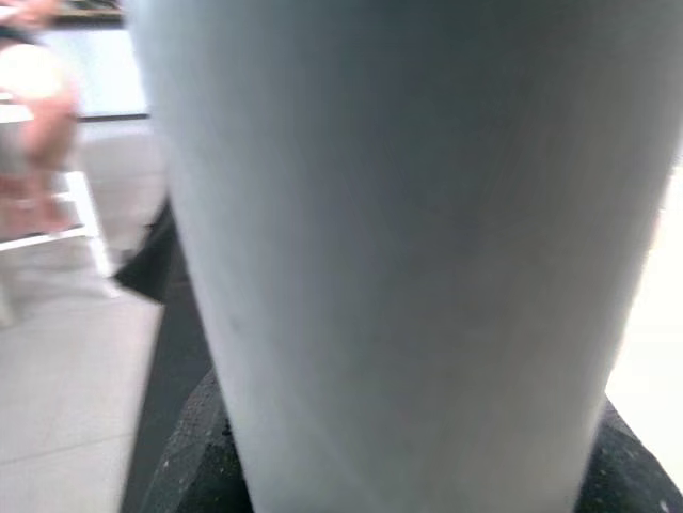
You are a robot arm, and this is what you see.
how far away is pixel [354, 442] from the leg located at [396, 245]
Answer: About 28 millimetres
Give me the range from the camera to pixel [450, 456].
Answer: About 57 millimetres
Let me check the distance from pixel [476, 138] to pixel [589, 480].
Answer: About 55 millimetres
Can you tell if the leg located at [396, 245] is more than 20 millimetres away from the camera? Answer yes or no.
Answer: Yes
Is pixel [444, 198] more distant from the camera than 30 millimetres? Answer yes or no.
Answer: Yes
